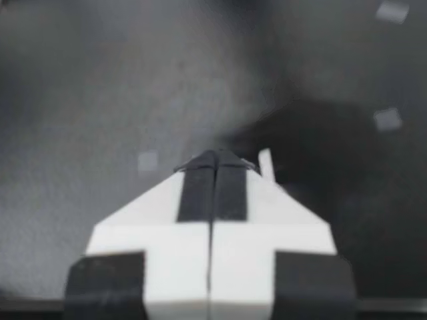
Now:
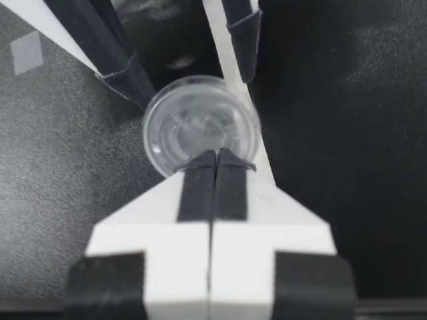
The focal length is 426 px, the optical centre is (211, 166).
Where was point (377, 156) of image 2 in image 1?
[345, 251]
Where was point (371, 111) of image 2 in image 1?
[344, 227]
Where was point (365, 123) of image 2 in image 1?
[340, 232]
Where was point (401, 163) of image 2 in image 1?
[357, 257]
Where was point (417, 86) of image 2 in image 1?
[370, 218]
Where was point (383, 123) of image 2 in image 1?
[349, 234]
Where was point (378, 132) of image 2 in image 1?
[346, 238]
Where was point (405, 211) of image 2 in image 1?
[357, 283]
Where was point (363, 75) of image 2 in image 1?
[342, 207]
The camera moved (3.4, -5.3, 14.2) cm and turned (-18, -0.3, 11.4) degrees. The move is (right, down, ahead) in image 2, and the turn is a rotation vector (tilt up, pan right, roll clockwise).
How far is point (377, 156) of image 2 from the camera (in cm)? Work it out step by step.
Same point in image 1: (345, 251)
Lens distortion: small
With the camera's turn undone = (345, 251) rotated by (18, 0.3, -11.4) degrees = (348, 88)
Disparity in y = 88 − 156 = -68 px
Pixels from centre = 88 − 166 = -78 px
Depth = (focal length × move down − pixels from centre × move ahead) ÷ disparity = (426 × (-5.3) − (-78) × 14.2) ÷ (-68) = (-2257.8 − (-1107.6)) ÷ (-68) = -1150.2 ÷ (-68) = 16.9 cm
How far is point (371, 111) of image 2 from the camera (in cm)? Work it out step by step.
Same point in image 1: (344, 227)
Lens distortion: small
With the camera's turn undone = (344, 227) rotated by (18, 0.3, -11.4) degrees = (344, 64)
Disparity in y = 64 − 111 = -47 px
Pixels from centre = 64 − 166 = -102 px
Depth = (focal length × move down − pixels from centre × move ahead) ÷ disparity = (426 × (-5.3) − (-102) × 14.2) ÷ (-47) = (-2257.8 − (-1448.4)) ÷ (-47) = -809.4 ÷ (-47) = 17.2 cm
